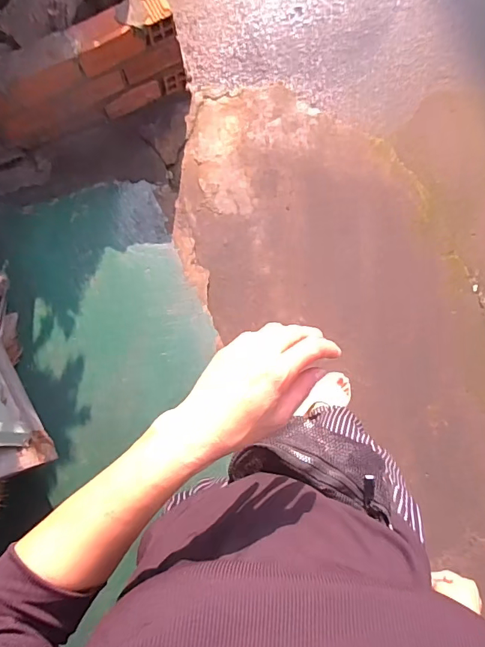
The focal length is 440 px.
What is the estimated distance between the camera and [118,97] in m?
1.48

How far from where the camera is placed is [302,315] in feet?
4.79

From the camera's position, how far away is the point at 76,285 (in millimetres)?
1392

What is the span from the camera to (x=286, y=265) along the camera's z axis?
1490 mm

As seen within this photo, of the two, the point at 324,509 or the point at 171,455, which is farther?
the point at 324,509

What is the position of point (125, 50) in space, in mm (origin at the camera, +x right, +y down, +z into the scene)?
(-319, -743, 1353)

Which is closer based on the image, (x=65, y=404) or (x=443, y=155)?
(x=65, y=404)

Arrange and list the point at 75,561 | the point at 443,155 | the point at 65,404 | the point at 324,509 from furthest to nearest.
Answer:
the point at 443,155 → the point at 65,404 → the point at 324,509 → the point at 75,561

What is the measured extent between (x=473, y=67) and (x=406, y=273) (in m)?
0.79

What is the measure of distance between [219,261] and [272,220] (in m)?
0.23

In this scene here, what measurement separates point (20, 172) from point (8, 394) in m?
0.78

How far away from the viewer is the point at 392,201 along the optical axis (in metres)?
1.49

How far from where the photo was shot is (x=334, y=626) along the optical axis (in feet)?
0.65

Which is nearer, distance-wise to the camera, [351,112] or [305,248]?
[305,248]

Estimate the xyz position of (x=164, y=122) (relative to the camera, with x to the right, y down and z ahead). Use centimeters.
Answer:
(-25.0, -64.9, 157.0)

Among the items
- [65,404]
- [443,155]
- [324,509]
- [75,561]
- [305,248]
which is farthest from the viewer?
[443,155]

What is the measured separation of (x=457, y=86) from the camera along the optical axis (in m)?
1.62

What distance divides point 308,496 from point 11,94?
1.39 metres

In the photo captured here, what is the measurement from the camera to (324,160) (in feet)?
5.01

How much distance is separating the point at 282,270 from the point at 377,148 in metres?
0.53

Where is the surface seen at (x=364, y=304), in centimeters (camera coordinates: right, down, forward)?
(40.7, -5.5, 145.2)

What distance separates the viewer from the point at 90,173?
150.2 cm

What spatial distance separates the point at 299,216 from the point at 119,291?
24.80 inches
